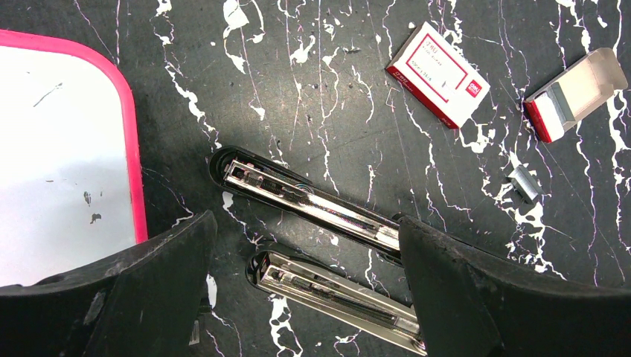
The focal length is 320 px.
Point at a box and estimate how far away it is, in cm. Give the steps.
Position in the image: (432, 71)
Edges: (405, 44), (475, 109)
Size in the image = sqrt((475 - 405)^2 + (109 - 44)^2) = 96 px
Actual size: about 7.0 cm
Depth = focal length * actual size / size in the image = 320 * 7.0 / 96 = 23.3 cm
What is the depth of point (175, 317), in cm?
10.8
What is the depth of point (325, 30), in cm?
21.5
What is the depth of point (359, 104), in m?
0.23
